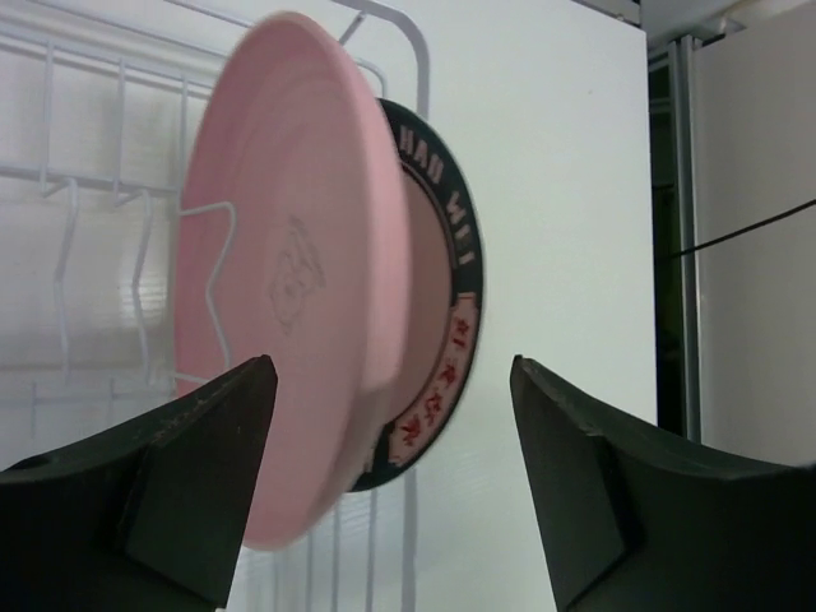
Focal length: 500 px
- Should the operator aim the camera further right or left to frame the rack at (66, 394) in the middle? Answer in JSON.
- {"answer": "left"}
- If air were blown at the rack at (66, 394) from the outside inward toward the photo's middle, which way would the rack at (66, 394) be pushed, right or left? Answer in JSON.
- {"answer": "right"}
